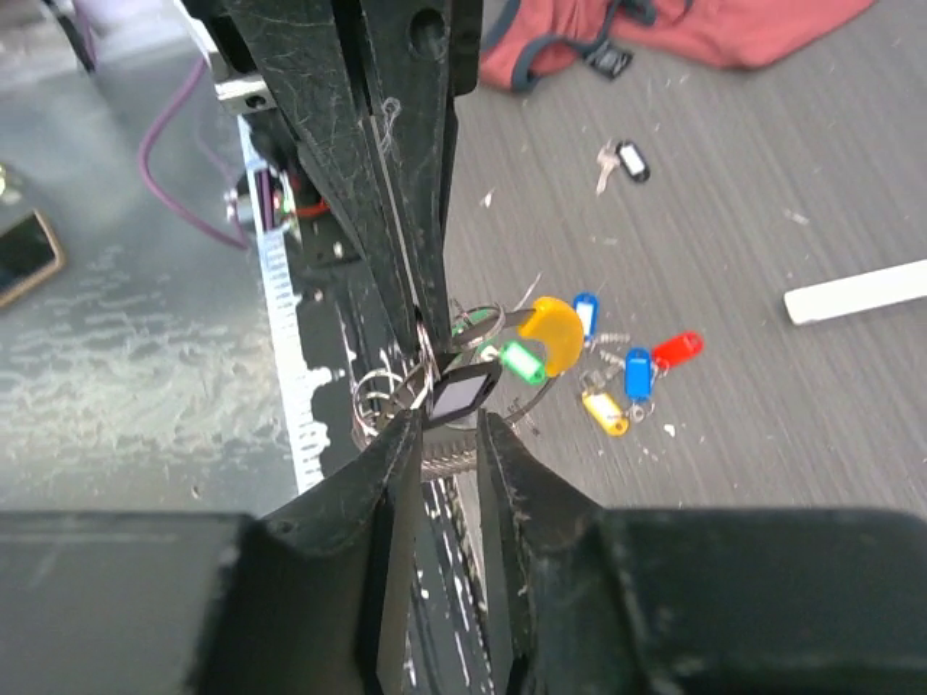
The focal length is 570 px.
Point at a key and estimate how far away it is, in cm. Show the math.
Position in the image: (638, 369)
Opposite edges: (639, 346), (639, 401)
Apparent size = 401 − 346 = 55 px
Physical size ≈ 4.9 cm
Depth = focal length × physical size / apparent size = 570 × 4.9 / 55 = 50.8 cm
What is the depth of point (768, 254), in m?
0.521
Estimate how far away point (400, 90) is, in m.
0.122
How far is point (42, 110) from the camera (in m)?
0.662
